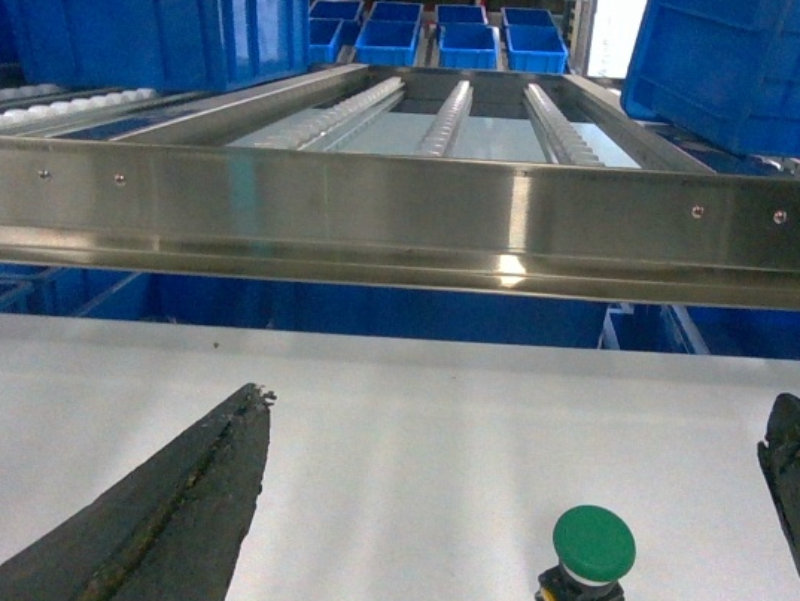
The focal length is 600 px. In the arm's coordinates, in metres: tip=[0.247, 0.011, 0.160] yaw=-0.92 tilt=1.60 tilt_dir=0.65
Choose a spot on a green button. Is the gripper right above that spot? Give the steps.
Green button: at (595, 545)
Spot straight below the gripper: below the image
Offset right in the image ≈ 0.056 m
Offset up in the image ≈ 0.101 m
Image right, in the arm's axes = (cos(yaw), sin(yaw)) = (cos(-0.92), sin(-0.92)) = (0.606, -0.796)
Image up, in the arm's axes = (-sin(yaw), cos(yaw)) = (0.796, 0.606)
Move = offset right × image right + offset up × image up = 0.056 × (0.606, -0.796) + 0.101 × (0.796, 0.606) = (0.114, 0.017) m
Target = tip + move = (0.247, 0.011) + (0.114, 0.017) = (0.361, 0.028) m
Distance to move = √(0.114² + 0.017²) = 0.115 m
Lined up (within 0.02 m)? 0.115 ≥ 0.02, so no
